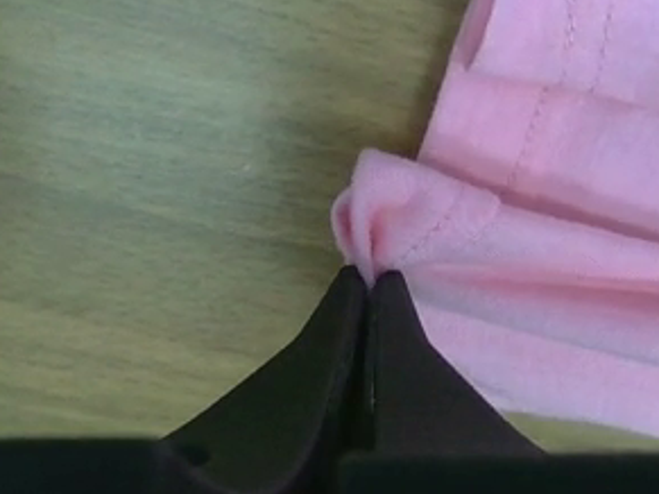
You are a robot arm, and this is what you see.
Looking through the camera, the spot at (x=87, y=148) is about 16.4 cm away.
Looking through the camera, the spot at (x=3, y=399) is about 19.1 cm away.
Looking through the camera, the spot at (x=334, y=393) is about 9.5 cm away.
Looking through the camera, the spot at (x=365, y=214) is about 15.4 cm away.
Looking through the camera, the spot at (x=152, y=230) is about 17.0 cm away.
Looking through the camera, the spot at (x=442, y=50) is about 15.1 cm away.
